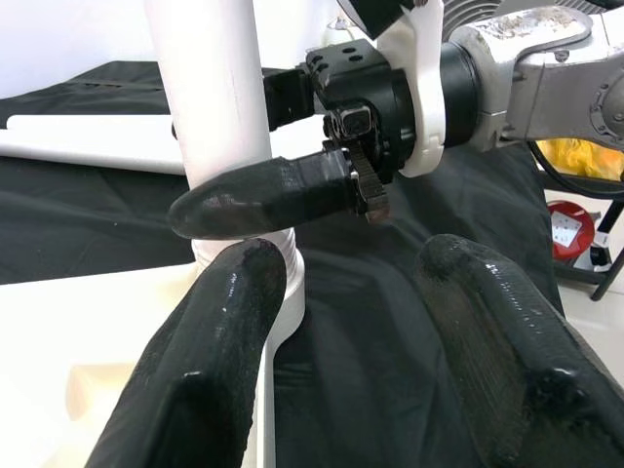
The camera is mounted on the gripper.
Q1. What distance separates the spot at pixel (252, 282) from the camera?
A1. Somewhere near 3.1 in.

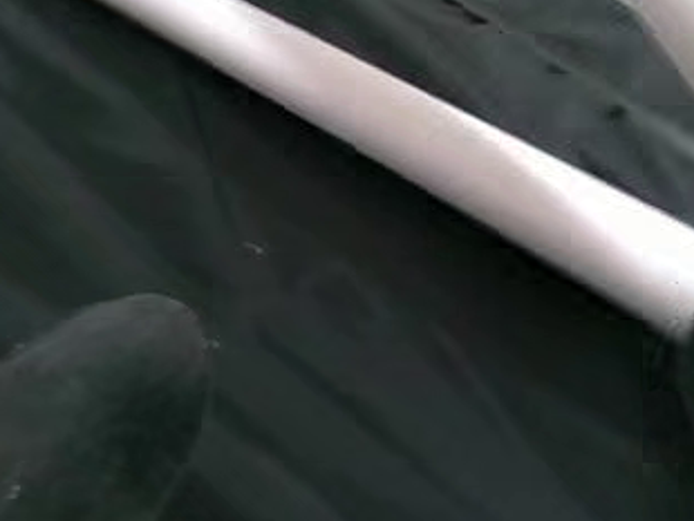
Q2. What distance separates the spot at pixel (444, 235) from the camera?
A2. Somewhere near 12.2 in.

